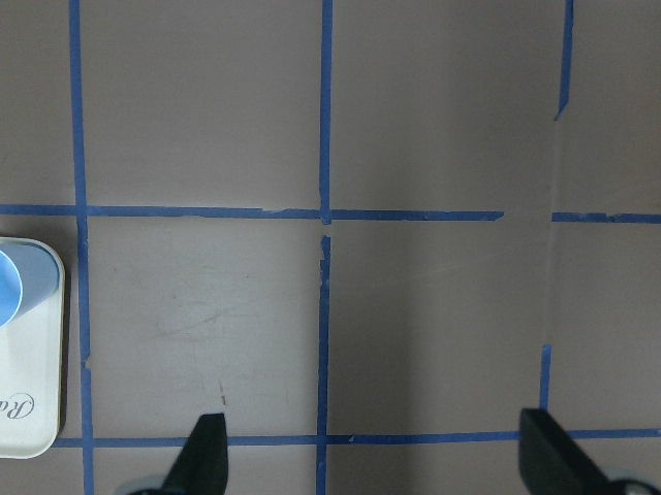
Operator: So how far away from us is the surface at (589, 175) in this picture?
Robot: That's 19.7 inches.
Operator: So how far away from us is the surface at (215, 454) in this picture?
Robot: That's 5.2 inches.
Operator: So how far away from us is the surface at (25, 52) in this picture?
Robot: That's 17.9 inches.
